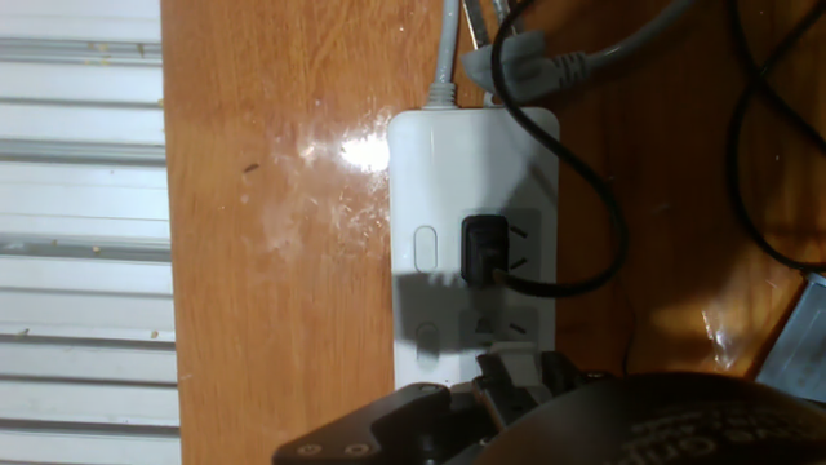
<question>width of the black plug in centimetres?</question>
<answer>1.8 cm.</answer>
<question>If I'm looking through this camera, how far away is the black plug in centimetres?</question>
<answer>22.7 cm.</answer>
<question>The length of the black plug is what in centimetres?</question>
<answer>2.9 cm.</answer>
